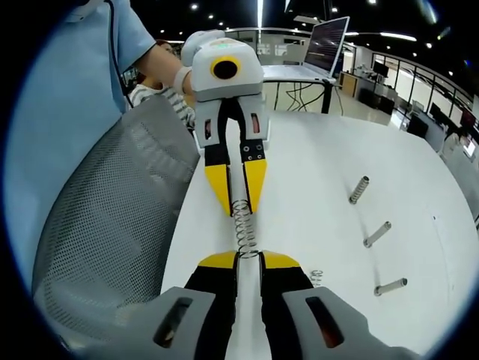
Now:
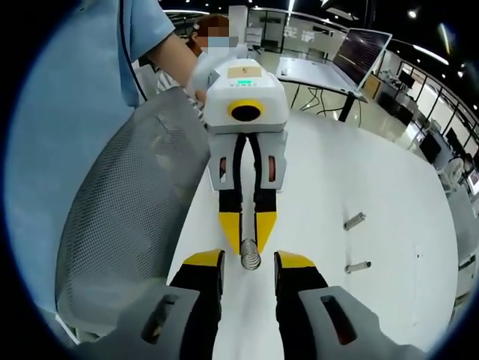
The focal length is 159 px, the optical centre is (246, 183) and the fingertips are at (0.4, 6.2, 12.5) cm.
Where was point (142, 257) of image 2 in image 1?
[133, 261]
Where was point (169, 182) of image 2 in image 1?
[158, 187]
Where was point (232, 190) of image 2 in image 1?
[217, 145]
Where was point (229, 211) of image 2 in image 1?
[215, 164]
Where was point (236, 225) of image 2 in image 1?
[224, 179]
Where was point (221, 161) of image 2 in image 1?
[206, 124]
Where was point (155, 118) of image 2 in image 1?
[142, 124]
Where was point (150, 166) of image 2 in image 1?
[139, 168]
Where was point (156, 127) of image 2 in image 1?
[144, 132]
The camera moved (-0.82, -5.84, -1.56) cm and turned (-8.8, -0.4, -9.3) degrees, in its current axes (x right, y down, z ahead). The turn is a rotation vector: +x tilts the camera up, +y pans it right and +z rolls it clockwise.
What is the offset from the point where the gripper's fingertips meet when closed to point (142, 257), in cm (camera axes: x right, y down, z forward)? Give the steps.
Match in image 1: (133, 261)
Lens distortion: too large to triangulate
Depth: about 19.7 cm
Right of the camera: about -16.8 cm
Down from the camera: about 12.0 cm
Offset = (right, down, depth) - fingertips = (-16.8, 12.0, 19.7) - (0.4, 6.2, 12.5) = (-17.2, 5.8, 7.2) cm
Between the fingers? no
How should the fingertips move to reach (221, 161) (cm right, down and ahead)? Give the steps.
Match in image 1: (206, 124)
Lens distortion: small
With the camera's turn undone = (206, 124) rotated by (8.8, 0.4, 9.3) degrees = (217, 88)
Shift in y = 88 - 161 = -73 px
Pixels from centre = 88 - 183 = -95 px
Depth = (focal length * move down - pixels from centre * move ahead) / shift = (159 * (-5.84) - (-95) * (-1.56)) / (-73) = (-928.56 - 148.2) / (-73) = -1076.76 / (-73) = 14.8 cm
Right of the camera = (x - centre x) * depth / focal length = (221 - 246) * 14.8 / 159 = -2.3 cm
Down from the camera = (y - centre y) * depth / focal length = (161 - 183) * 14.8 / 159 = -2.0 cm
Offset = (right, down, depth) - fingertips = (-2.3, -2.0, 14.8) - (0.4, 6.2, 12.5) = (-2.7, -8.2, 2.3) cm
Between the fingers? no
